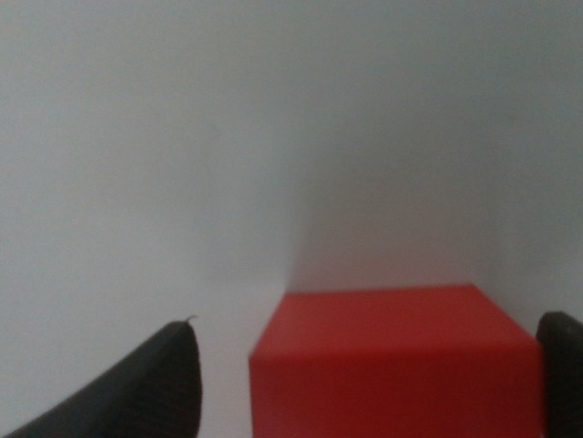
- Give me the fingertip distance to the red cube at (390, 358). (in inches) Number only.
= 0.6
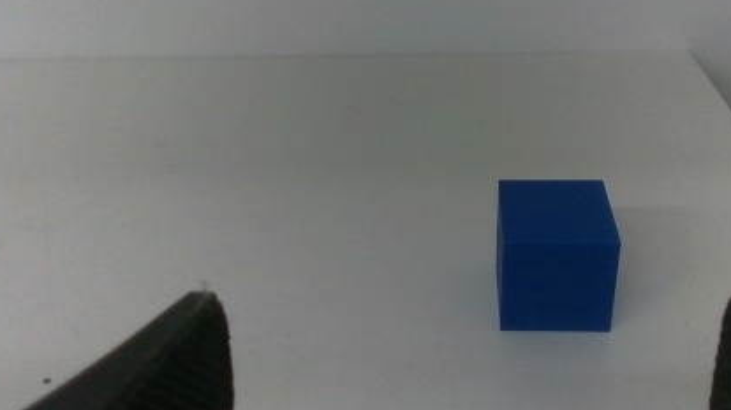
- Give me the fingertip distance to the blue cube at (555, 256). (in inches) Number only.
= 8.7
